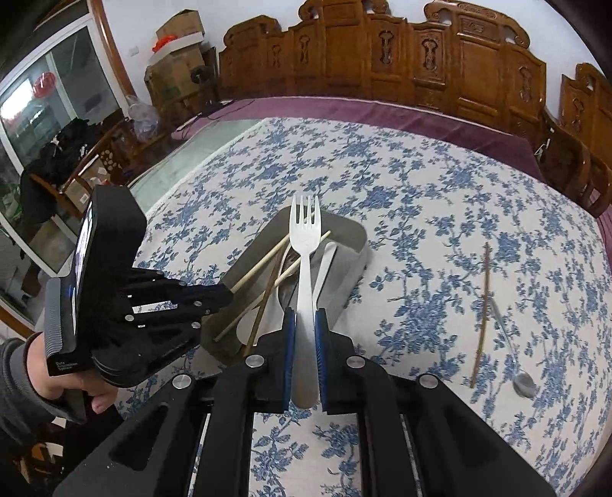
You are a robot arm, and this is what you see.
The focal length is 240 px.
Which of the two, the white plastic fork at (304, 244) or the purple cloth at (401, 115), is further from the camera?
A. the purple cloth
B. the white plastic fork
A
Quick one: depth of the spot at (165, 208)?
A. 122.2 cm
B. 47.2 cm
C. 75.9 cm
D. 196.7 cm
B
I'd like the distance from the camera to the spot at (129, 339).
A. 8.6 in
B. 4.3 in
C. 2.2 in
B
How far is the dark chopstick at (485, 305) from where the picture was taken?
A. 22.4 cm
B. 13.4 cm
A
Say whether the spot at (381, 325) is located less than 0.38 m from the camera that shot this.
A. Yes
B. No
A
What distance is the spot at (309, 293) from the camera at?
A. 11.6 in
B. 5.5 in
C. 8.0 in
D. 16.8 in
B
